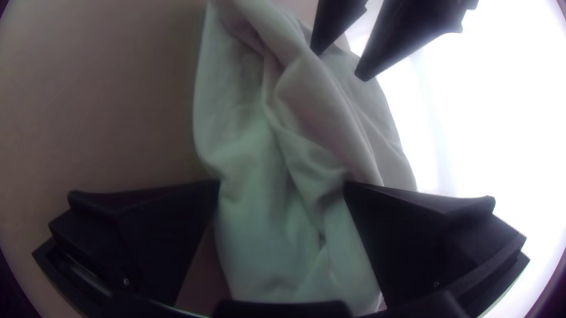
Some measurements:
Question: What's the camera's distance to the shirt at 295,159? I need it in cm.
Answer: Close to 11.0 centimeters.

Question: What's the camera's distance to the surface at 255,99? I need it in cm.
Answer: Close to 11.7 centimeters.

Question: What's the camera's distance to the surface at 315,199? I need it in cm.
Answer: Close to 10.8 centimeters.

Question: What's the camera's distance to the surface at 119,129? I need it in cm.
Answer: Close to 7.0 centimeters.

